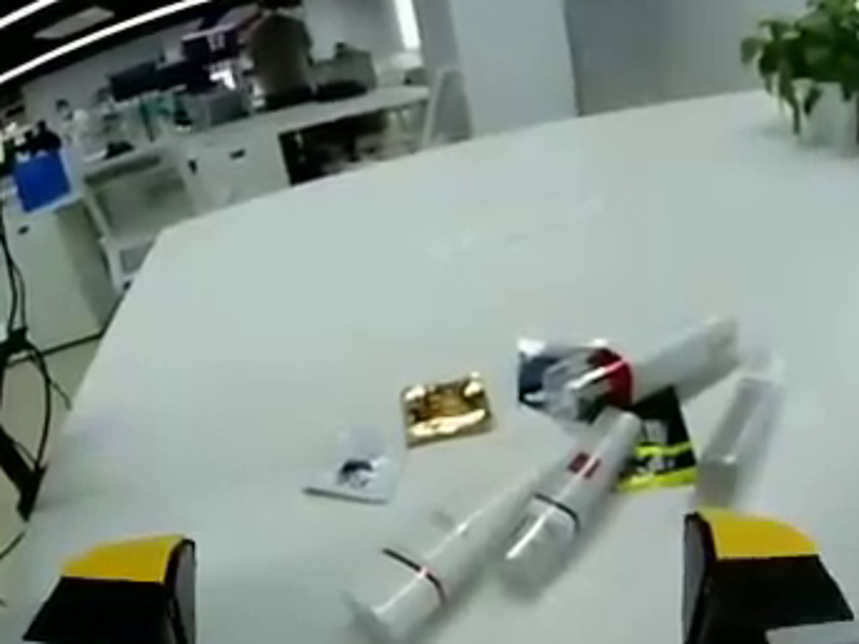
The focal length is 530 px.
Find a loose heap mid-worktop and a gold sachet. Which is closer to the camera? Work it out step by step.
Loose heap mid-worktop: pixel (570, 497), depth ~ 25.9 cm
Gold sachet: pixel (445, 408), depth ~ 39.2 cm
Comparison: 25.9 < 39.2
Closer: loose heap mid-worktop
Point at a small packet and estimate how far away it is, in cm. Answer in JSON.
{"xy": [355, 473], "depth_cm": 34.6}
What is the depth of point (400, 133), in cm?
319.2
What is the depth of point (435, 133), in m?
1.955
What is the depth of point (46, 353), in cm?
226.8
